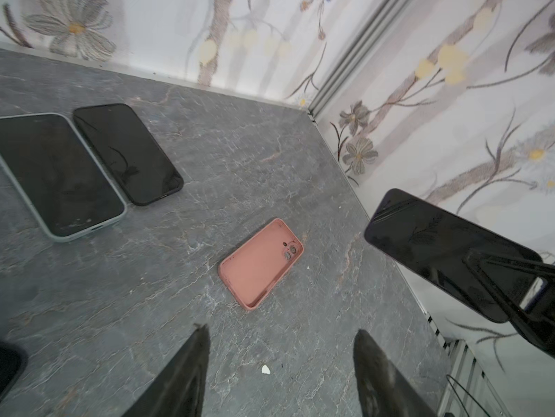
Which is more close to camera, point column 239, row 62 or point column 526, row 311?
point column 526, row 311

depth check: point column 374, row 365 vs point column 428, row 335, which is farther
point column 428, row 335

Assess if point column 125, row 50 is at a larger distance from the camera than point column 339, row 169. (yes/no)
No.

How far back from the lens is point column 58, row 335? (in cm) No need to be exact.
21

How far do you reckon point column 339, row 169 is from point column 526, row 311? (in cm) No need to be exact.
49

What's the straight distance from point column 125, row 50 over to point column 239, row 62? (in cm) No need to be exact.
22

